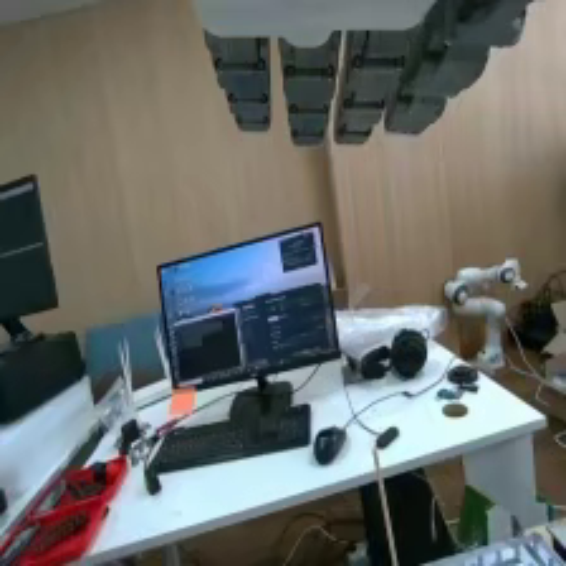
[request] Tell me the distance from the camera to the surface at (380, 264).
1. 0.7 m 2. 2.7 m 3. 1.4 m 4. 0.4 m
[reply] 2
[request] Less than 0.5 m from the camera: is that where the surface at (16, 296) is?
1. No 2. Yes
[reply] 1
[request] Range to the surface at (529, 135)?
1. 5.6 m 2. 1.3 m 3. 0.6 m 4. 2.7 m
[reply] 4
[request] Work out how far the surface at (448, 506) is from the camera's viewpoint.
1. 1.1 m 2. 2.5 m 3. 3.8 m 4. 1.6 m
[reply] 4
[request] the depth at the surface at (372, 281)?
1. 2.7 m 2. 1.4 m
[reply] 1
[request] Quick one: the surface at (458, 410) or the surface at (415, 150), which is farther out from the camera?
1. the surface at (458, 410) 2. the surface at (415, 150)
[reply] 2
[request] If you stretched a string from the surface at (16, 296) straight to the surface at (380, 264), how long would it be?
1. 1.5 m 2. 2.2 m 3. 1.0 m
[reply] 2
